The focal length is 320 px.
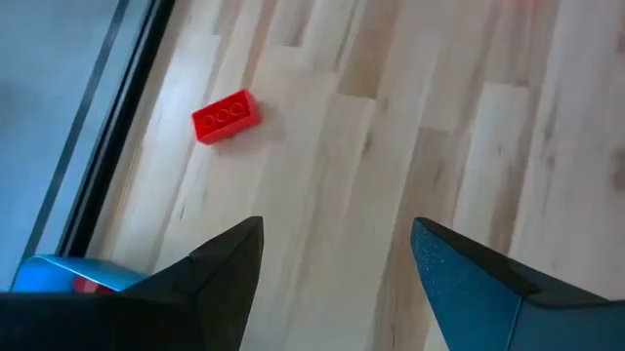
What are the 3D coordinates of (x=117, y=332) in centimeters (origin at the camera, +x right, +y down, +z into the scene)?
(-2.3, 1.8, 3.6)

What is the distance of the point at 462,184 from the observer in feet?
0.858

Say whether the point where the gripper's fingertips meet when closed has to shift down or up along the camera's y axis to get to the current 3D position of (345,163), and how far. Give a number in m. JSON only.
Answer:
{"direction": "up", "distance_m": 0.033}

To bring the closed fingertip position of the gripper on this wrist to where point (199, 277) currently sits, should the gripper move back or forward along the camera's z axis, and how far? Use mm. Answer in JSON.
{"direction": "back", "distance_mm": 45}

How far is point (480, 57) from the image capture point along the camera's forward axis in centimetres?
27.8

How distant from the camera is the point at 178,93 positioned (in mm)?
362

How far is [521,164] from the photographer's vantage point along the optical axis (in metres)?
0.252

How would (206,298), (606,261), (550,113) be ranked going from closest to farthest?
(206,298) → (606,261) → (550,113)

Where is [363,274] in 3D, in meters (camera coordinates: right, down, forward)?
(0.042, 0.082, 0.269)

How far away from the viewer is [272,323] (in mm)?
282

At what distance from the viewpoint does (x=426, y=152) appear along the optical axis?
0.274 metres

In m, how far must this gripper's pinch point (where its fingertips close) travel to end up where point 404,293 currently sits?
0.178

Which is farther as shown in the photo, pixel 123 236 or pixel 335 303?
pixel 123 236

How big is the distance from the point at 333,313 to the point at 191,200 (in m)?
0.182

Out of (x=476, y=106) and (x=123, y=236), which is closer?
(x=476, y=106)

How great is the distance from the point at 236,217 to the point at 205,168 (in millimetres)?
66

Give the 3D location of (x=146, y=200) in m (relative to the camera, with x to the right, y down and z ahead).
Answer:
(-0.184, 0.024, 0.346)

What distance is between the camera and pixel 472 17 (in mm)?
287

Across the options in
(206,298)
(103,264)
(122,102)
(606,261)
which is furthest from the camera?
(122,102)

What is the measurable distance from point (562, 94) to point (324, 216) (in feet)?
0.724

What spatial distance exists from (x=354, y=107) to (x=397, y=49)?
7.0cm

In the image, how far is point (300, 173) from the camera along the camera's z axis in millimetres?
303

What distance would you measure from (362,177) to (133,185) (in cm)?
25.7

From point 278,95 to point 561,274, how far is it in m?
0.286

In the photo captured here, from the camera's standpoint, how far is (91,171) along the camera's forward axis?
35.7 centimetres

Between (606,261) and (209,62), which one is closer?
(606,261)

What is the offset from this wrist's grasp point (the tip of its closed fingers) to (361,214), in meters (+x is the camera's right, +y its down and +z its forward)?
(0.031, 0.013, 0.170)
